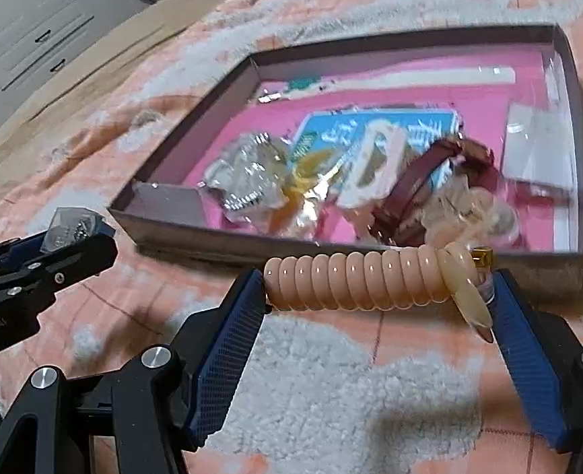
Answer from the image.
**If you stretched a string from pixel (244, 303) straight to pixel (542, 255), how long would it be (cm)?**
I get 11.1 cm.

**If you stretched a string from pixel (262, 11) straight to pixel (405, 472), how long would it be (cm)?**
I get 68.0 cm.

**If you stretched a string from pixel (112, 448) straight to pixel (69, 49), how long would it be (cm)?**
I get 252.7 cm.

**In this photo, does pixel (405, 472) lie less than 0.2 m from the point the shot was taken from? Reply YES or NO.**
YES

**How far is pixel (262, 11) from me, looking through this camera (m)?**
It's about 0.625 m away.

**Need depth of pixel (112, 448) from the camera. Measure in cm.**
20.6 cm.

